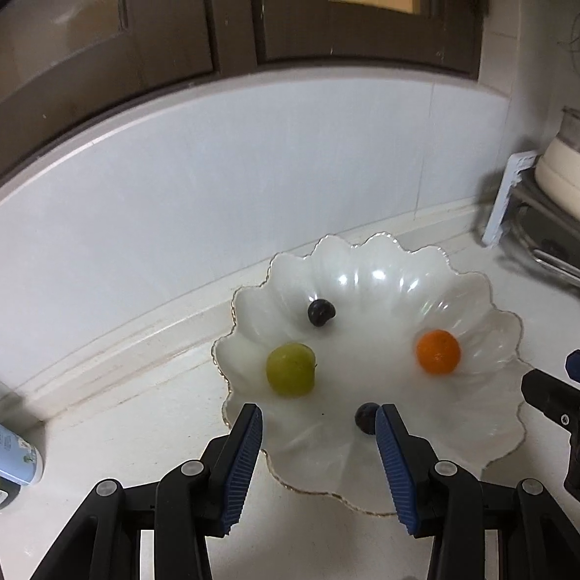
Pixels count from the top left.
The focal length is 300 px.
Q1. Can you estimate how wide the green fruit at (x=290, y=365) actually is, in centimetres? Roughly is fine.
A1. 4cm

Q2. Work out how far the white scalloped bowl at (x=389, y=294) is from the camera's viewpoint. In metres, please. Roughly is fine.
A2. 0.34m

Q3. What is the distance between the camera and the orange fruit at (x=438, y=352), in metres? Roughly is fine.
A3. 0.27m

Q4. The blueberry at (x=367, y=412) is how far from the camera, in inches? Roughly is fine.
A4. 10in

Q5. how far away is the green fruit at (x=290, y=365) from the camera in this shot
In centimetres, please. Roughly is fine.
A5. 26cm

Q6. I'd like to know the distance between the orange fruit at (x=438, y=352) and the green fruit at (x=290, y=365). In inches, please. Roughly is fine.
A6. 5in

